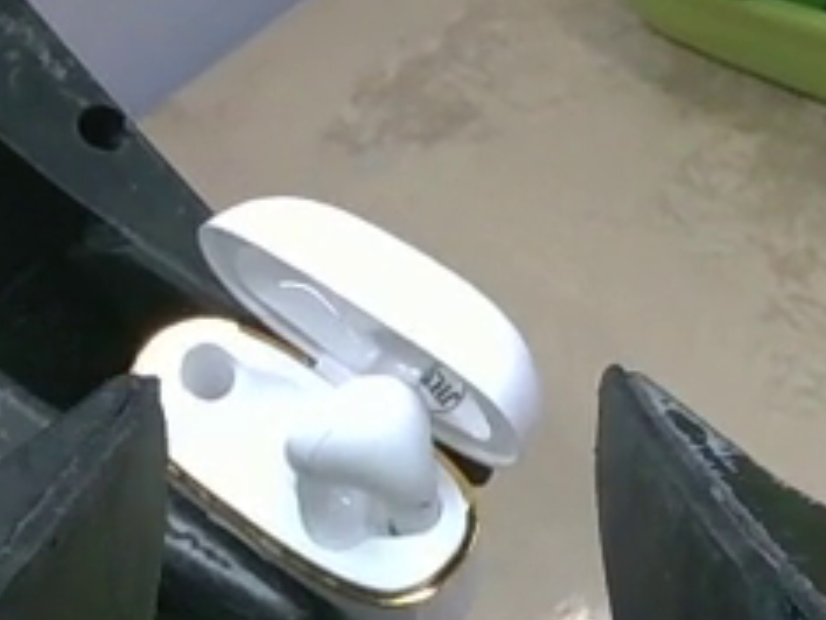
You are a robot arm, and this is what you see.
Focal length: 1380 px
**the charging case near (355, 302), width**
1.9 inches

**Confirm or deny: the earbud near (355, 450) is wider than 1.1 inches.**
no

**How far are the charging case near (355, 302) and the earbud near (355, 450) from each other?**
0.7 inches

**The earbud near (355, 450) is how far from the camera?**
6.4 inches

